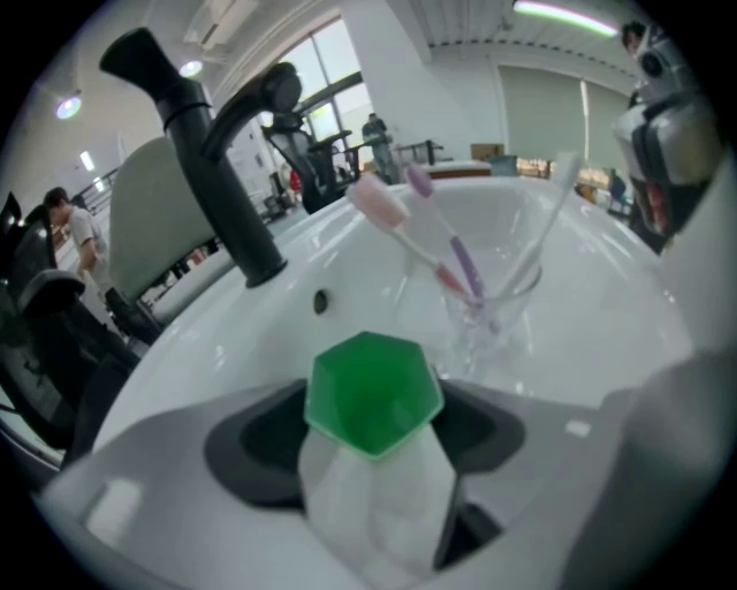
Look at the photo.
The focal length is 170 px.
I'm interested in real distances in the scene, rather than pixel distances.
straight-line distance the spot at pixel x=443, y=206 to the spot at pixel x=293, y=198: 475 cm.
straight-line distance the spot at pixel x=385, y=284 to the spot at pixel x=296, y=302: 13 cm.
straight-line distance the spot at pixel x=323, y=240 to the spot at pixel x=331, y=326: 10 cm.
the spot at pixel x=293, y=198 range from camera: 386 cm.
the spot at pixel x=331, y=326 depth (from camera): 15 cm.
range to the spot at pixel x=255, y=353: 9 cm.
